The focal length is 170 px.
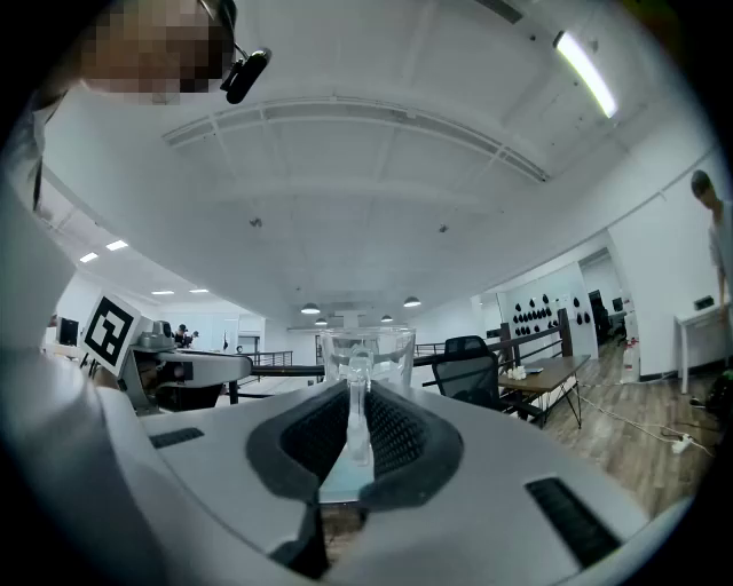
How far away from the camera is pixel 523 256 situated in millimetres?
2615

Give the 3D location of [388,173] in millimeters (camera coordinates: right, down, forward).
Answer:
(369, -1861, 2348)

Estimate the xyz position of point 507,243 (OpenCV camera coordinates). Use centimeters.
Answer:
(297.8, -104.6, 292.0)

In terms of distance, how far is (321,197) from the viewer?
266.6cm

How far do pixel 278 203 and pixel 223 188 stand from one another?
936 mm

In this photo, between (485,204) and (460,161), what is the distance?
1218 millimetres

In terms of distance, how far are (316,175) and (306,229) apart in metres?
1.24

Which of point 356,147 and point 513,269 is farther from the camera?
point 513,269

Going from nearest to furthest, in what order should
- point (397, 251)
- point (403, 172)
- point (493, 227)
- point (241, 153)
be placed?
point (241, 153) → point (403, 172) → point (493, 227) → point (397, 251)

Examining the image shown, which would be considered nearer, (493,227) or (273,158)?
(273,158)

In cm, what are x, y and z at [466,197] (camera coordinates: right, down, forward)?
(192.8, -182.1, 275.0)

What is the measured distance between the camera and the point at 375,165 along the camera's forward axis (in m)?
2.21

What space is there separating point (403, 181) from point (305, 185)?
1576 mm

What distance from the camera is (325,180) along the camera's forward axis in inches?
93.53

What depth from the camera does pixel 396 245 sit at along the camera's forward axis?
409.8 cm

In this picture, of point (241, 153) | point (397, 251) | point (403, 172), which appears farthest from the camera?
point (397, 251)

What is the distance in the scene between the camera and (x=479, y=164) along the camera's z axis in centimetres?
205.2

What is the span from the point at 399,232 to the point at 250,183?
3.00 m

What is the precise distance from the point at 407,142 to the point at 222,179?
2715 millimetres

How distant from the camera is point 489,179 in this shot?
89.80 inches

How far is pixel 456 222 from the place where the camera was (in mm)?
3402

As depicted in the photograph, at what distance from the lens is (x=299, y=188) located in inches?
93.11
